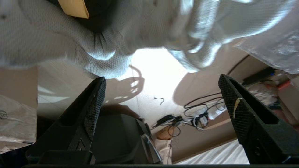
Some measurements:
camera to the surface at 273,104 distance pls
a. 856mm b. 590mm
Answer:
a
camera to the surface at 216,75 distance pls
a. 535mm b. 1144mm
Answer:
a
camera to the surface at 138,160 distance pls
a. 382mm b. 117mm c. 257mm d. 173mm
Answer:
a
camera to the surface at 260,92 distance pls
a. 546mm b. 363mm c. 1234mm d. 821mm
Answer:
d
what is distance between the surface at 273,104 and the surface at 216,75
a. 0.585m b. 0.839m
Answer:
a
